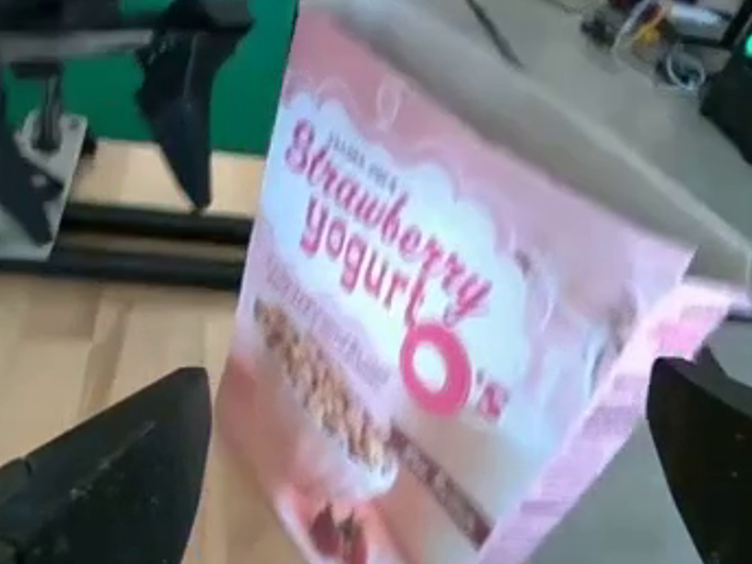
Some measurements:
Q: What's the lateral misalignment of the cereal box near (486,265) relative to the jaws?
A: right 3.9cm
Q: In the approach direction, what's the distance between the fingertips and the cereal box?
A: 15.1cm
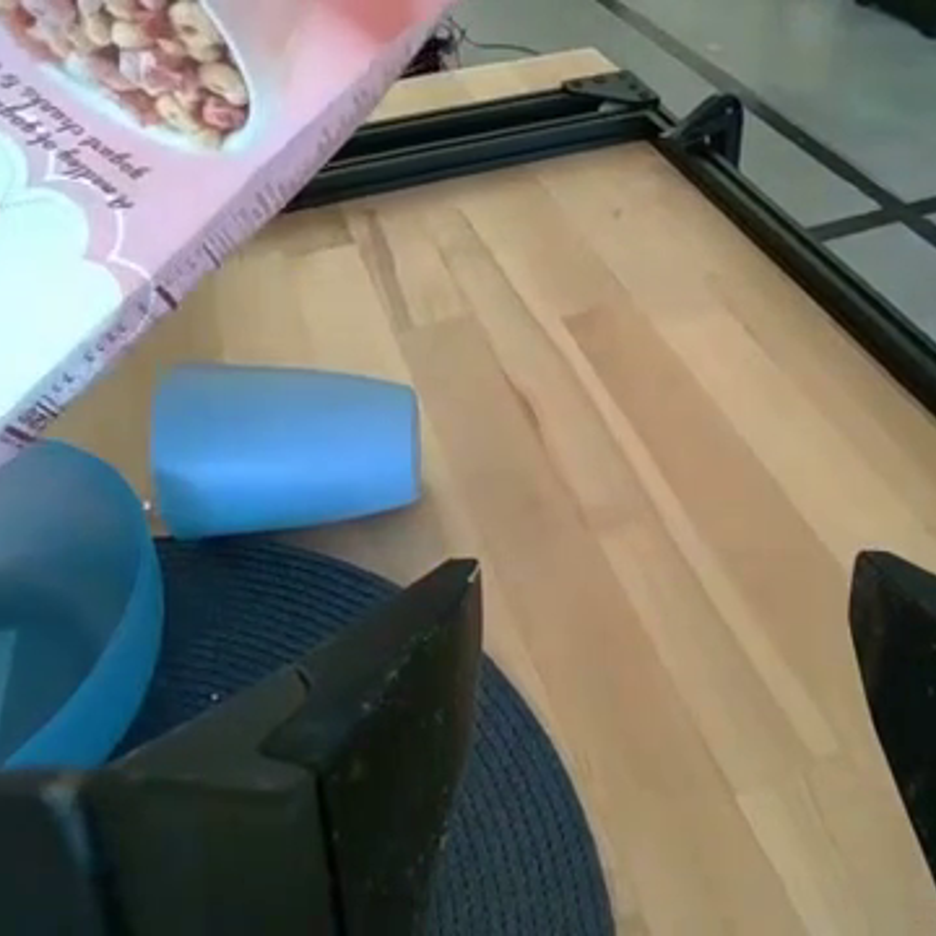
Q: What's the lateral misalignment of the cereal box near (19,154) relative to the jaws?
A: left 16.7cm
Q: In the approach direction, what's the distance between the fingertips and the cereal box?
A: 15.5cm
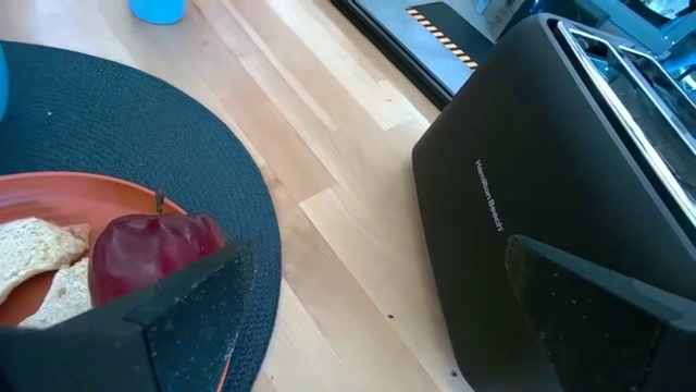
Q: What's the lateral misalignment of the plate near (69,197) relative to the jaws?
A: left 18.8cm
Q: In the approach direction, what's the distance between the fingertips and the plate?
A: 11.4cm
